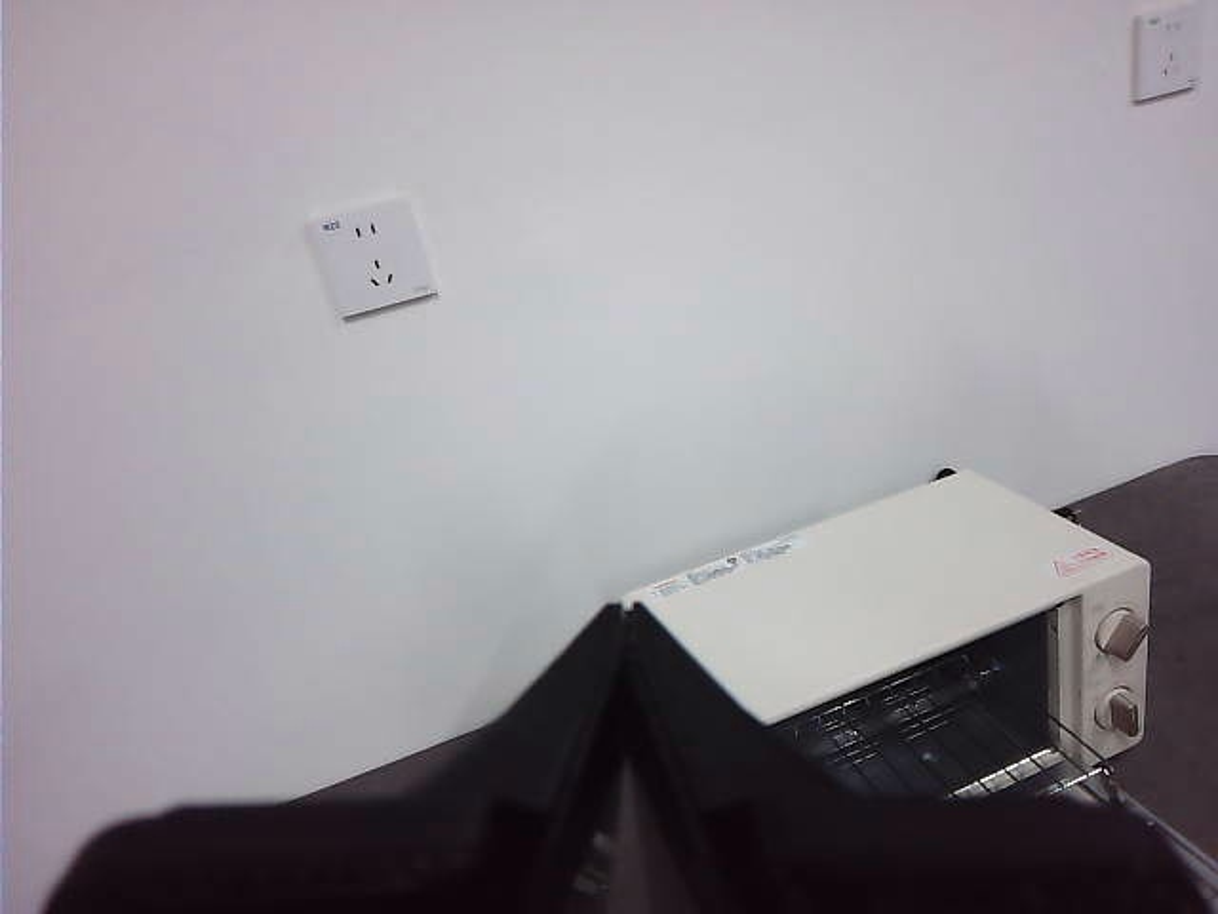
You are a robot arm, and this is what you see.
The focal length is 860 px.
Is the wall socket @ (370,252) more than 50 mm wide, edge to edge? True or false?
True

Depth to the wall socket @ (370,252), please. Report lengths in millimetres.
758

